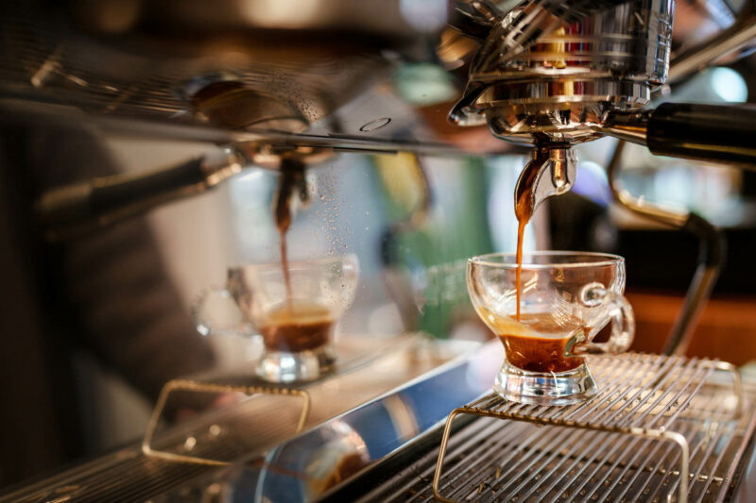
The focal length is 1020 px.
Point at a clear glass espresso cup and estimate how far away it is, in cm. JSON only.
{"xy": [552, 319], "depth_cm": 41.8}
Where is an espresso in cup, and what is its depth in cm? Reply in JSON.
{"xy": [535, 341], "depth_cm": 41.6}
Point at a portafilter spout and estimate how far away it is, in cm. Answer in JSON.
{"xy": [544, 178], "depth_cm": 41.3}
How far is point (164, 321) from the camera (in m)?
0.511
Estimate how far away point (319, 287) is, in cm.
47.0
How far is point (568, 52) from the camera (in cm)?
37.5
